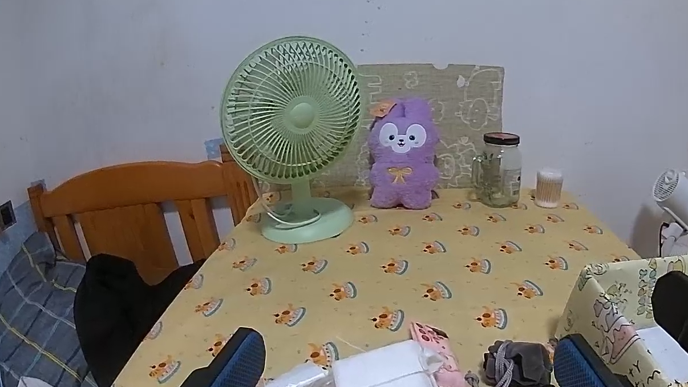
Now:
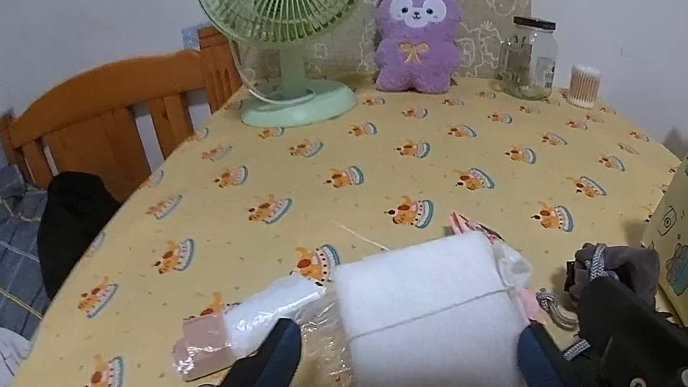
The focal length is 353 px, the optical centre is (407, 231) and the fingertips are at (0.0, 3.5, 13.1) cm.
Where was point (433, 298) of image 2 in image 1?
[383, 376]
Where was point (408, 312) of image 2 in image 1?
[369, 383]
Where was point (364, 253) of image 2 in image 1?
[350, 353]
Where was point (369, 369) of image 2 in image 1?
out of view
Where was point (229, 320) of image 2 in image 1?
out of view
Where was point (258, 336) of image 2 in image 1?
out of view
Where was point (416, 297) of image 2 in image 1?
[374, 375]
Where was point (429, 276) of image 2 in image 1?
[381, 365]
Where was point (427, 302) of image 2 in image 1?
[379, 378]
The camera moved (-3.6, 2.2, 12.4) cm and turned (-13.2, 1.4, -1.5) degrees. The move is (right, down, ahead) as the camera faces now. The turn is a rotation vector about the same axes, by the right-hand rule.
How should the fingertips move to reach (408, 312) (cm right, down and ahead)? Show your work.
In image 1: (369, 383)
Lens distortion: too large to triangulate
Estimated depth ≈ 12.7 cm
Right of the camera = (x − centre x) × depth ÷ focal length = (408 − 407) × 12.7 ÷ 353 = 0.0 cm
Down from the camera = (y − centre y) × depth ÷ focal length = (312 − 231) × 12.7 ÷ 353 = 2.9 cm
From the fingertips = (right, down, depth) − fingertips = (0.0, 2.9, 12.7) − (0.0, 3.5, 13.1) = (0.0, -0.6, -0.4) cm
Would the fingertips close on that exact spot? yes
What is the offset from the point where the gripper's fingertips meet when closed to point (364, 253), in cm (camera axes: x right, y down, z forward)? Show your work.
In image 1: (350, 353)
Lens distortion: too large to triangulate
Estimated depth ≈ 23.7 cm
Right of the camera = (x − centre x) × depth ÷ focal length = (364 − 407) × 23.7 ÷ 353 = -2.9 cm
Down from the camera = (y − centre y) × depth ÷ focal length = (253 − 231) × 23.7 ÷ 353 = 1.5 cm
From the fingertips = (right, down, depth) − fingertips = (-2.9, 1.5, 23.7) − (0.0, 3.5, 13.1) = (-2.9, -2.0, 10.6) cm
Would the fingertips close on that exact spot? no
